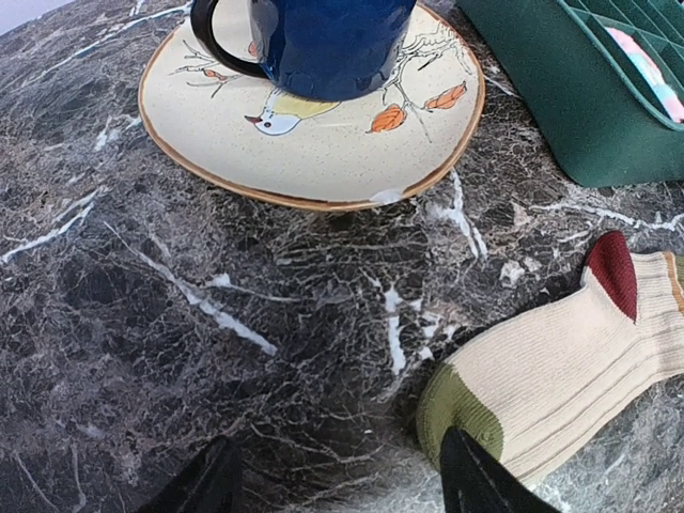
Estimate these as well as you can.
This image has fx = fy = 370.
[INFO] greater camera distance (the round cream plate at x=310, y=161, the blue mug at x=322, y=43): the round cream plate
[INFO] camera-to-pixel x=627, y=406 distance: 0.151 m
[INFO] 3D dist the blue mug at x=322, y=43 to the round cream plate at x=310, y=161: 0.058 m
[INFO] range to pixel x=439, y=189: 0.189 m
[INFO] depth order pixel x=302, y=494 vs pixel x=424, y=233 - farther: pixel x=424, y=233
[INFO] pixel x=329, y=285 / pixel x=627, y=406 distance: 0.186 m
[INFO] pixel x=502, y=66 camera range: 0.233 m
